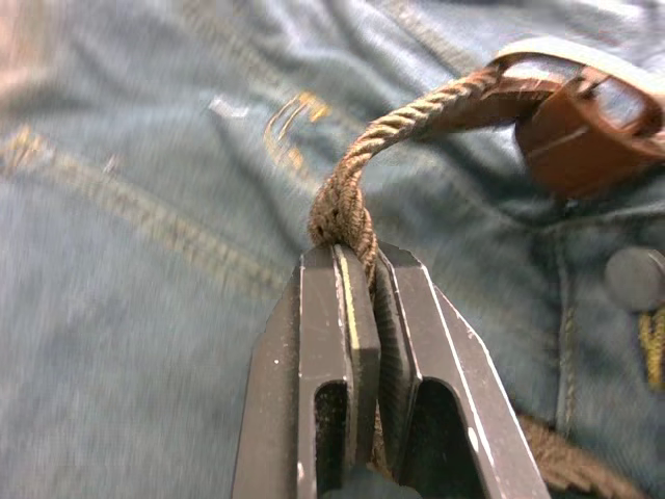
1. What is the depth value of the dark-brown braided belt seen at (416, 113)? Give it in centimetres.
8.7 centimetres
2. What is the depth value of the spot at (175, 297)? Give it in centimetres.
12.3 centimetres
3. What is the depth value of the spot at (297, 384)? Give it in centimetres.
5.7 centimetres
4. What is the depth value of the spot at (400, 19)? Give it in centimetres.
18.8 centimetres
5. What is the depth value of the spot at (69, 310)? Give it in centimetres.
12.1 centimetres
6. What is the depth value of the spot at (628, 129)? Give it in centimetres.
9.4 centimetres
